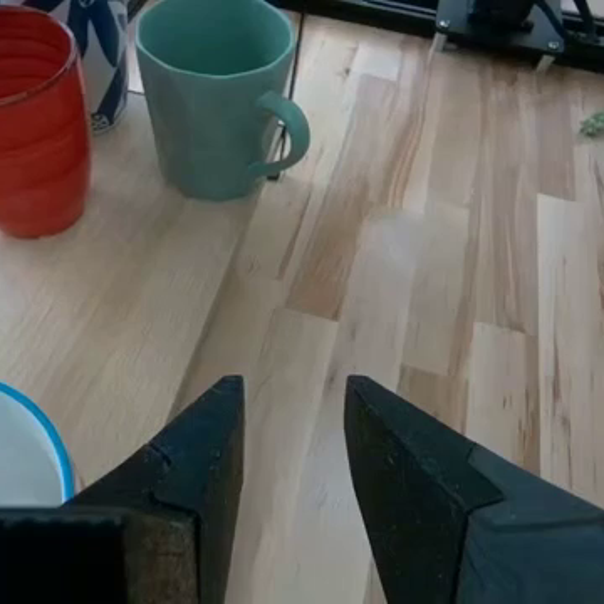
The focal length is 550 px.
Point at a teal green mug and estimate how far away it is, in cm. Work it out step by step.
Position in the image: (217, 44)
Edge pixels: (148, 107), (283, 85)
Size in the image = √((283 - 148)² + (107 - 85)²) = 137 px
Actual size ≈ 7.8 cm
Depth = focal length · actual size / size in the image = 550 · 7.8 / 137 = 31.3 cm
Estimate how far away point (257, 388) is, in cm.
33.2
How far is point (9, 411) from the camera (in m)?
0.161
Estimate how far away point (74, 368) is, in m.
0.283
